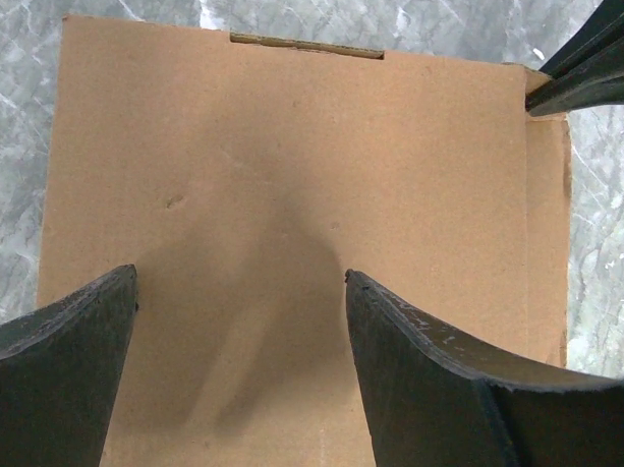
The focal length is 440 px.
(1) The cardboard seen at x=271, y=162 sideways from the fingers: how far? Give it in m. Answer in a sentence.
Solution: Laterally, the cardboard lies away from the gripper tips by 0.010m right.
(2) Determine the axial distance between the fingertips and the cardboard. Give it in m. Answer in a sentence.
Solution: The approach depth from the fingertips to the cardboard is about 0.039m.
